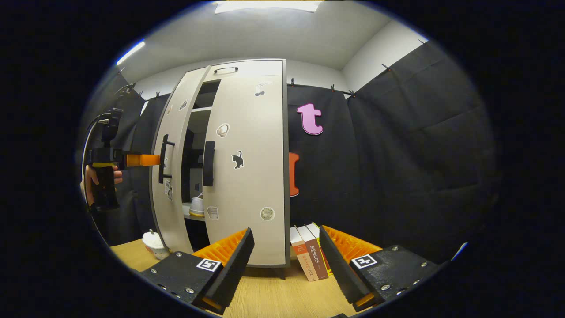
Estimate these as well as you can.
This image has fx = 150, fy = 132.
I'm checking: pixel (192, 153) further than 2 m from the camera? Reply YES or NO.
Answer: NO
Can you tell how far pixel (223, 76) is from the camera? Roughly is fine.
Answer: That's 0.49 m.
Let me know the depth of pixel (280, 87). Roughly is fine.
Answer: I'd estimate 0.47 m.
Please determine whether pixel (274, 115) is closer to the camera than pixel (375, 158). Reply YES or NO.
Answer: YES
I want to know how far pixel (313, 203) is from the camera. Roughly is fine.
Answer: The depth is 0.95 m.
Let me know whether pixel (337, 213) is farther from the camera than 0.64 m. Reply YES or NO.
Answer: YES
